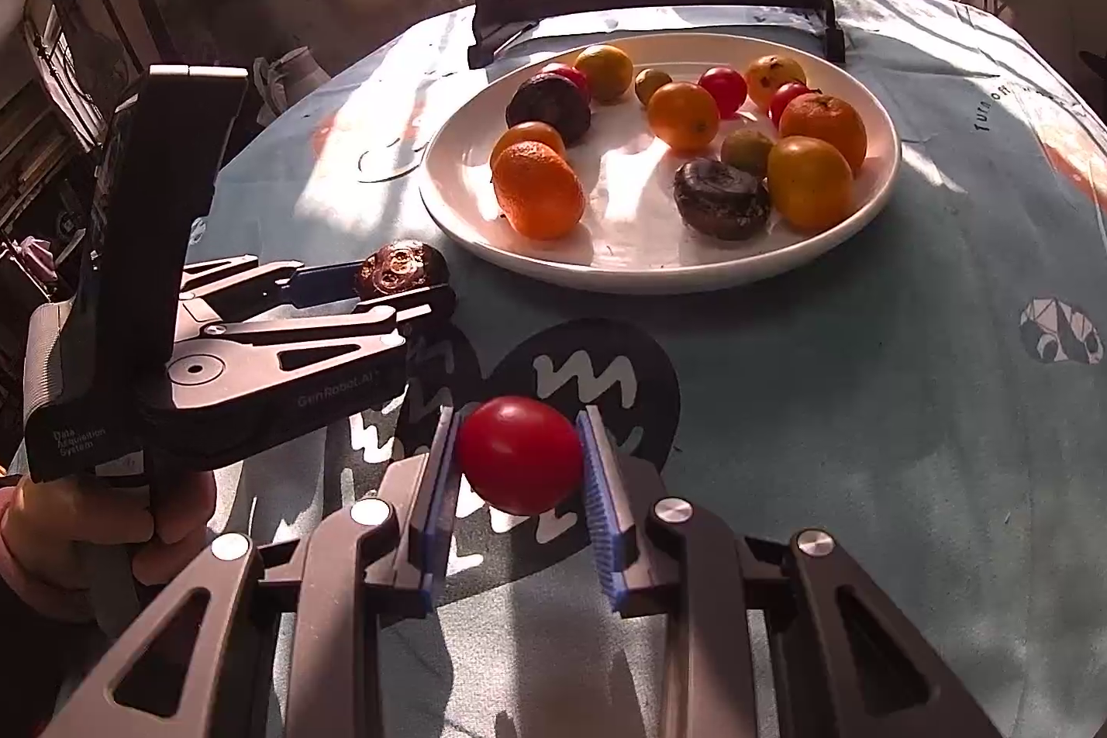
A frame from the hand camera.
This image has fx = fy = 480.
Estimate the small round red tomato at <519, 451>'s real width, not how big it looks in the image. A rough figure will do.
3 cm
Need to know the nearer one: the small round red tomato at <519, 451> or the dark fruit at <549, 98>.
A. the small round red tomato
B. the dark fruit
A
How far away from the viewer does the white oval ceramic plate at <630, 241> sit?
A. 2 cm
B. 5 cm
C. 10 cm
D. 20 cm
D
